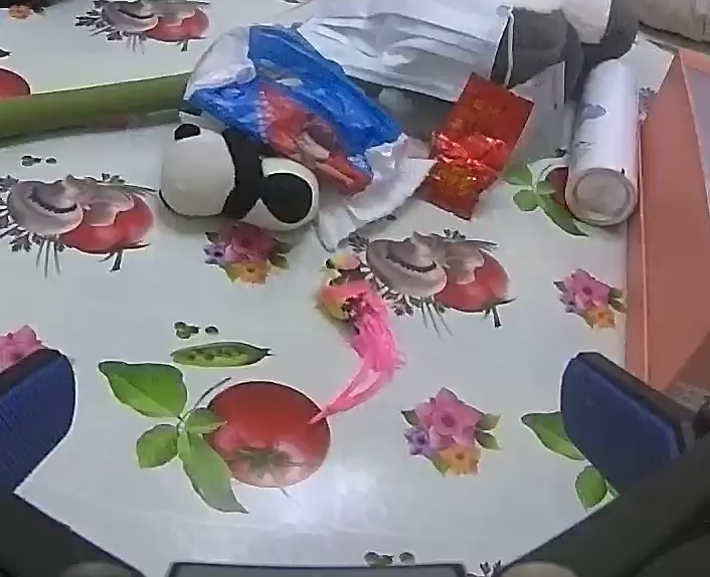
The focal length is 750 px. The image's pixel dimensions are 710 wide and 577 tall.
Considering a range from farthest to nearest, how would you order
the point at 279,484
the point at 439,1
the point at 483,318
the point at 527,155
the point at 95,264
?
the point at 527,155, the point at 439,1, the point at 483,318, the point at 95,264, the point at 279,484

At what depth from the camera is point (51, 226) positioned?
473mm

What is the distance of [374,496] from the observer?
1.320 ft

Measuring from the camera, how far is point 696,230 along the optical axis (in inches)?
17.77

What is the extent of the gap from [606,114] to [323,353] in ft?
1.149

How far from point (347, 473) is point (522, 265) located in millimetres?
225

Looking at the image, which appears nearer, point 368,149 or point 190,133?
point 190,133

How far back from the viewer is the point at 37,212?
18.76 inches

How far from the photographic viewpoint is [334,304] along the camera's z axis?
475 mm

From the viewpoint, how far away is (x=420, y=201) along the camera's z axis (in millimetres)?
573

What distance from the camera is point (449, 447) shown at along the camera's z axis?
1.420 ft

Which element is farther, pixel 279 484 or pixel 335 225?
pixel 335 225

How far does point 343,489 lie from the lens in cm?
40.1

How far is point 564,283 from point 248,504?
291 mm

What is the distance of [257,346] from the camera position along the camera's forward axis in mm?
452

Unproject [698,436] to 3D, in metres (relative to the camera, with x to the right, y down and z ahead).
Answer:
(0.049, 0.023, 0.100)

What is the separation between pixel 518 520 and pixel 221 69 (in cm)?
35.1

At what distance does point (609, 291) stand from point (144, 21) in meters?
0.473

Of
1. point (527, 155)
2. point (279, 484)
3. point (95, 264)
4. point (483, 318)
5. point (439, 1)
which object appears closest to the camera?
point (279, 484)

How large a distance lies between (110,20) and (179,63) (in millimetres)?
94

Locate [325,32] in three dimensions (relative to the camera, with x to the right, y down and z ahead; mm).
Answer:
(-24, -210, 595)

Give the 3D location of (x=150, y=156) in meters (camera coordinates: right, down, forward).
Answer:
(-0.152, -0.096, 0.539)
